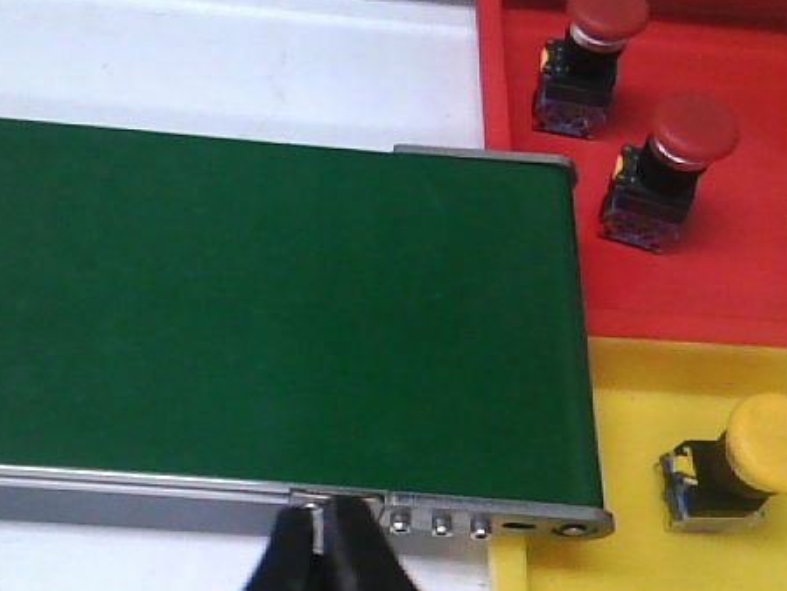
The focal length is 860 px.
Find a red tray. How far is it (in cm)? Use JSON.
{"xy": [775, 266], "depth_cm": 43.2}
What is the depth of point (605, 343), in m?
0.376
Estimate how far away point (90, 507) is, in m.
0.324
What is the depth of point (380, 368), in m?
0.321
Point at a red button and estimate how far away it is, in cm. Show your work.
Location: (605, 6)
Endpoints: (567, 9), (647, 9)
Apparent size = 647 − 567 = 80 px
Physical size ≈ 3.7 cm
Distance = focal length × physical size ÷ apparent size = 860 × 3.7 ÷ 80 = 39.8 cm
